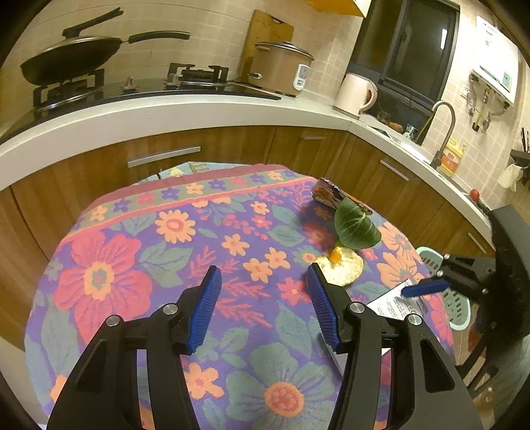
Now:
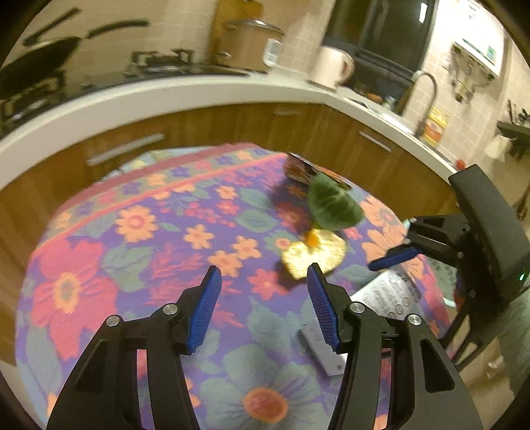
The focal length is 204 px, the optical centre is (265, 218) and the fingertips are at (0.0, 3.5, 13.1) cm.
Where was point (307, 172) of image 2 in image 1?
[334, 196]
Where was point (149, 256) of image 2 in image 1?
[188, 257]
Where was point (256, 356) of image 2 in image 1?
[280, 353]
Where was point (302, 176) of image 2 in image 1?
[329, 199]
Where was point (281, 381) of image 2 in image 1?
[300, 378]
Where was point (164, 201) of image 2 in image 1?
[202, 210]
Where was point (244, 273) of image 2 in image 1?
[274, 280]
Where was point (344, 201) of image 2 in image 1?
[364, 224]
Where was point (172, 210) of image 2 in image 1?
[210, 218]
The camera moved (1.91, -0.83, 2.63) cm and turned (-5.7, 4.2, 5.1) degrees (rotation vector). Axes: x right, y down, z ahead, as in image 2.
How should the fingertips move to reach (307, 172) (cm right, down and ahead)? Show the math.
Match in image 1: (334, 196)
Lens distortion: small
Without the rotation = (334, 196) rotated by (5.7, -4.2, -5.1) degrees = (316, 170)
Parallax in x = 316 - 307 = 9 px, too small to triangulate
Depth ≈ 23.5 cm
Right of the camera ≈ 5.1 cm
Down from the camera ≈ -5.5 cm
From the fingertips = (right, down, depth) - fingertips = (5.1, -5.5, 23.5) - (0.0, 3.5, 13.1) = (5.1, -9.0, 10.4) cm
If I closed now, would that point be between the fingertips? no
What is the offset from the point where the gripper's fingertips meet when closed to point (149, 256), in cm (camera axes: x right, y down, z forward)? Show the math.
Match in image 1: (188, 257)
Lens distortion: too large to triangulate
Depth ≈ 17.5 cm
Right of the camera ≈ -11.3 cm
Down from the camera ≈ 3.7 cm
From the fingertips = (right, down, depth) - fingertips = (-11.3, 3.7, 17.5) - (0.0, 3.5, 13.1) = (-11.3, 0.2, 4.4) cm
If I closed now, would that point be between the fingertips? no
